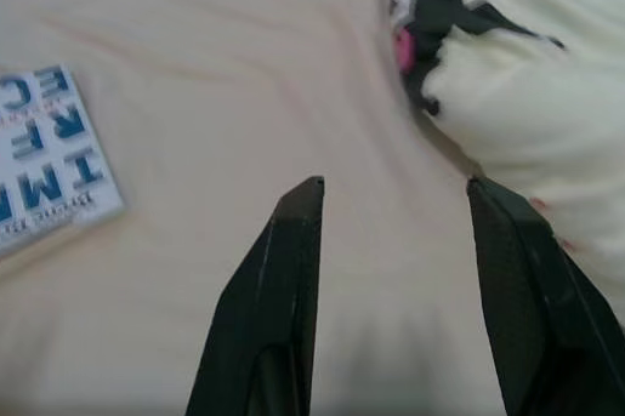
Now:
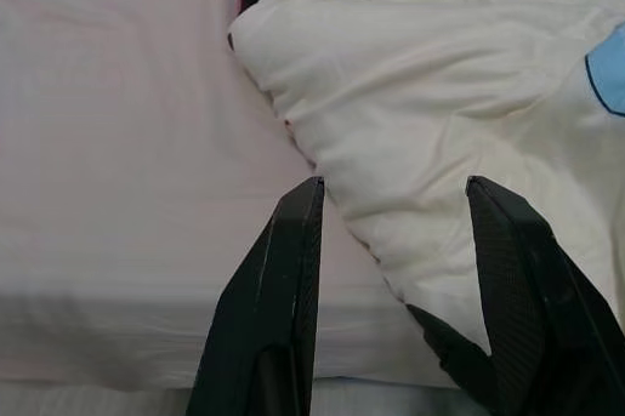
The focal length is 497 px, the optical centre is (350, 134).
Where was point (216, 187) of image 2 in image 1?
[427, 270]
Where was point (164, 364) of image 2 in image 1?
out of view
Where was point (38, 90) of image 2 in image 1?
[178, 157]
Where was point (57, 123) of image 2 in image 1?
[211, 195]
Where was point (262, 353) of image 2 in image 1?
on the gripper
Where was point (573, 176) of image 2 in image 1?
out of view
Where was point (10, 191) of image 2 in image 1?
[174, 279]
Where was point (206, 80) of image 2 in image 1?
[378, 144]
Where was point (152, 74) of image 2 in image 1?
[310, 137]
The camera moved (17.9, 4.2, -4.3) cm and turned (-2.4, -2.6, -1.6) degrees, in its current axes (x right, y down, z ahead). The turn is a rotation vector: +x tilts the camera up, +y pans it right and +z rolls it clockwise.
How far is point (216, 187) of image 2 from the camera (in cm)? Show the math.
In image 1: (427, 270)
Lens distortion: small
With the camera's turn undone = (427, 270) rotated by (2.4, 2.6, 1.6) degrees = (446, 251)
Disparity in x = 446 - 216 = 230 px
Pixels from centre = 446 - 350 = 96 px
Depth = (focal length * move right - pixels from centre * move ahead) / disparity = (497 * 17.9 - 96 * (-4.3)) / 230 = (8896.3 - (-412.8)) / 230 = 9309.1 / 230 = 40.5 cm
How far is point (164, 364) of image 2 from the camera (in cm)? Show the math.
In image 1: out of view, so can't triangulate
Depth ~ 45.6 cm
